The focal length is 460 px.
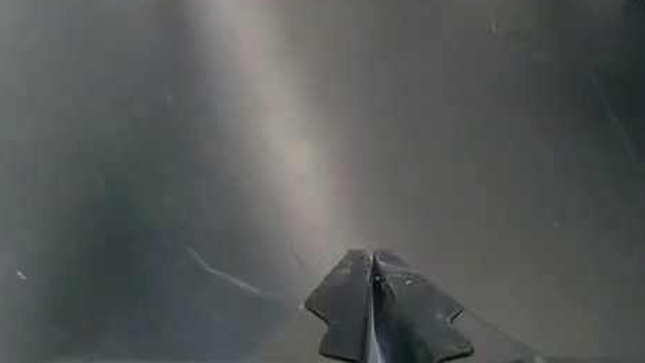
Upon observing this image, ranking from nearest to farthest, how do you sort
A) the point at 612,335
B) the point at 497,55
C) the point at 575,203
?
the point at 612,335 < the point at 575,203 < the point at 497,55

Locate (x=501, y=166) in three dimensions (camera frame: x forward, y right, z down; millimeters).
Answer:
(281, 112, -10)

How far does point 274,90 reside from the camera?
30.8 cm

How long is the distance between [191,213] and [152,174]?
3.8 cm

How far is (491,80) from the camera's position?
0.998ft

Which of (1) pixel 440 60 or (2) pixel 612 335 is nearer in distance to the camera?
(2) pixel 612 335

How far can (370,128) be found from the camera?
294 millimetres

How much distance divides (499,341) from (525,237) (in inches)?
8.73

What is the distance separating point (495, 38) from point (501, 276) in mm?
167

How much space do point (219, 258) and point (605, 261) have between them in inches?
8.83

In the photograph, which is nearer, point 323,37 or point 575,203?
point 575,203

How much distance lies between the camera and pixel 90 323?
0.839ft

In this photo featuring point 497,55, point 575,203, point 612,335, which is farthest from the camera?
point 497,55

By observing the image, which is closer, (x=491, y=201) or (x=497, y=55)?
(x=491, y=201)

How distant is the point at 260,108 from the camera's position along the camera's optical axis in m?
0.303

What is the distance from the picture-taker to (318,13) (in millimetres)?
331

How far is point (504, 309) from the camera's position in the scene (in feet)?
0.818

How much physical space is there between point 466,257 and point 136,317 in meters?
0.191

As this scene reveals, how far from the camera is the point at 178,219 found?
277mm

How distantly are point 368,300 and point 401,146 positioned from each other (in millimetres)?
221

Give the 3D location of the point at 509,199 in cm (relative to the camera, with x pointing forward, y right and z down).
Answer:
(27.3, 11.4, 1.1)

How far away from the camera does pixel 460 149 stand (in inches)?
11.27

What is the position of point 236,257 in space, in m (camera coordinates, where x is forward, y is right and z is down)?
(0.267, -0.050, 0.045)
